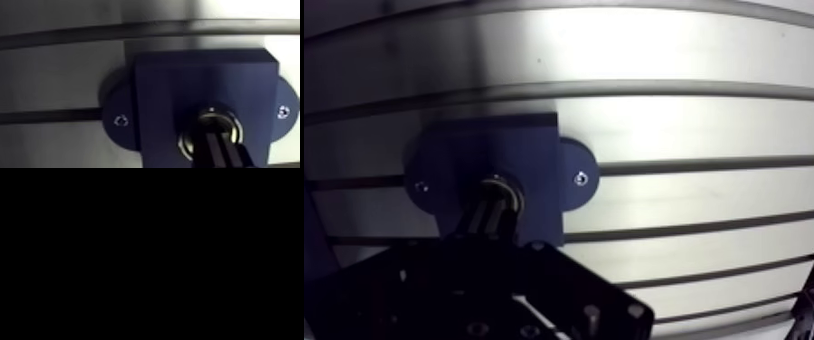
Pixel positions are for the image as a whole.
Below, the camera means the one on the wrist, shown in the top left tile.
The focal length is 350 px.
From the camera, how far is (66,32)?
7.68 inches

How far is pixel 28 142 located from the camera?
0.219 m

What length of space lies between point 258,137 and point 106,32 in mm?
104

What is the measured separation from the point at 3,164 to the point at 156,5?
150mm

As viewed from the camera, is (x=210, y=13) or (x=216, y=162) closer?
(x=216, y=162)

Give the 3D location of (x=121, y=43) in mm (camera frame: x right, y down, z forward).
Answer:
(-16, -23, 193)

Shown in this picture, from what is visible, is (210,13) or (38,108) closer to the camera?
(210,13)

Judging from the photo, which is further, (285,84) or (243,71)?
(285,84)

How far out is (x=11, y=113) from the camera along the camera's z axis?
21.4 cm

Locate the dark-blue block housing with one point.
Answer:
[172,93]

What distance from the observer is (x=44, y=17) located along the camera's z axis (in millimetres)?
186

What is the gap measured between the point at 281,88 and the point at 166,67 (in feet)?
0.241

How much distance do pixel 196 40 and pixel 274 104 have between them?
56 millimetres

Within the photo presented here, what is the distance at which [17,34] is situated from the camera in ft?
0.632

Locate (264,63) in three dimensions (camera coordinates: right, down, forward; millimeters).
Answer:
(58, -11, 172)

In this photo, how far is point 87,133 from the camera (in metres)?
0.216

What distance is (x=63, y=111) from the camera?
8.44 inches

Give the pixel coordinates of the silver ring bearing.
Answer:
(236, 128)

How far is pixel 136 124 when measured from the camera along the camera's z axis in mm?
195
